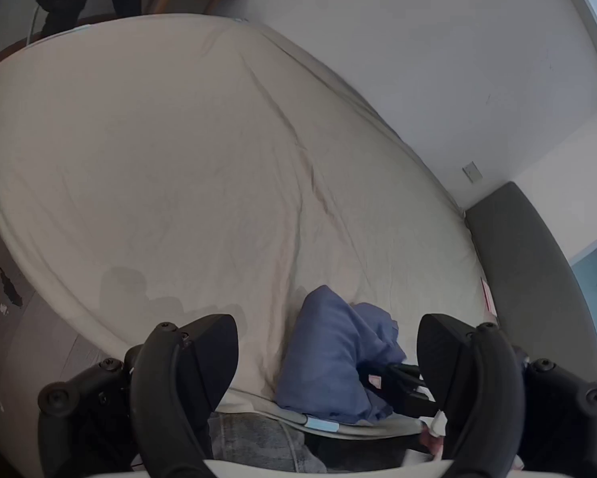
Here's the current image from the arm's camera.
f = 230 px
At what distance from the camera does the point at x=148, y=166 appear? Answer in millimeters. 258 mm
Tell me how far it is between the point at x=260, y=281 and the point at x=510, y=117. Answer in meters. 1.731 m
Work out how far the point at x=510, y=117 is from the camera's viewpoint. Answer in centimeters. 87.1 cm
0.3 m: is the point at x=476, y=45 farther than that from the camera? yes
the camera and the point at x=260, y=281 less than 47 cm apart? yes
